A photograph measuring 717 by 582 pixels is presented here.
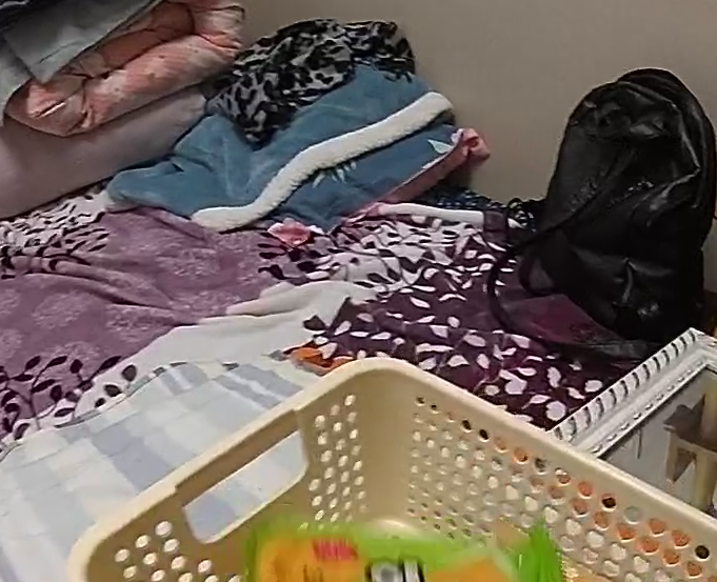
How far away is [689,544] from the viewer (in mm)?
225

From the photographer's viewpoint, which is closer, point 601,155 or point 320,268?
point 601,155

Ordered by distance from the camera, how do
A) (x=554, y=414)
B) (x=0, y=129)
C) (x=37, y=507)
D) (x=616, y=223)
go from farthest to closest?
1. (x=0, y=129)
2. (x=616, y=223)
3. (x=554, y=414)
4. (x=37, y=507)

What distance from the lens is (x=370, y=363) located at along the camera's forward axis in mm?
324

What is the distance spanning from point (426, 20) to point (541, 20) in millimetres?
235

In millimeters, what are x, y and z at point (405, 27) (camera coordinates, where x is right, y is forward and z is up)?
(78, 1139, 497)

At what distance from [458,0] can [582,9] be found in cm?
23.7

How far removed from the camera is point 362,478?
0.344 meters

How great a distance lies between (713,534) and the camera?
0.710 feet

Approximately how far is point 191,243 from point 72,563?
0.759m

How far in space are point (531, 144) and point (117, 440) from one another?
2.673ft

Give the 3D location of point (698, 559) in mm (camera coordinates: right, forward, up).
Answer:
(140, 223, -104)

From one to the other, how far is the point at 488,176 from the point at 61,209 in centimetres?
75.5

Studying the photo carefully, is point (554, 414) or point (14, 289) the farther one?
point (14, 289)

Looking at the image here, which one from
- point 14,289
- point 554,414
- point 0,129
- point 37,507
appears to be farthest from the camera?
point 0,129

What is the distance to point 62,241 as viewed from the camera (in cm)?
96.5

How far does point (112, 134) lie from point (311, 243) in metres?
0.488

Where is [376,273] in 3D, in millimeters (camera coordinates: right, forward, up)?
(23, 838, 23)

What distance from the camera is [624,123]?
2.361 feet

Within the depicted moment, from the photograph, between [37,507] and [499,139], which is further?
[499,139]

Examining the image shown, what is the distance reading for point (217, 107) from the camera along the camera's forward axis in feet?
3.759

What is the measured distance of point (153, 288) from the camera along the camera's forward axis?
799mm

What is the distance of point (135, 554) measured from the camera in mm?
240
